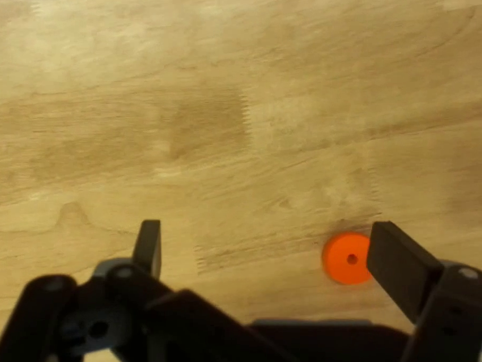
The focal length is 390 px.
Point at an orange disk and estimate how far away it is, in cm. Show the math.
Pixel: (346, 249)
Endpoints: (344, 232), (347, 284)
Apparent size = √((347 − 344)² + (284 − 232)²) = 52 px
True size ≈ 3.7 cm
Depth = focal length × true size ÷ apparent size = 390 × 3.7 ÷ 52 = 27.8 cm
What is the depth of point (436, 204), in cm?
27.6
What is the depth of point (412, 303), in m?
0.129
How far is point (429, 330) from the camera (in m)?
0.083
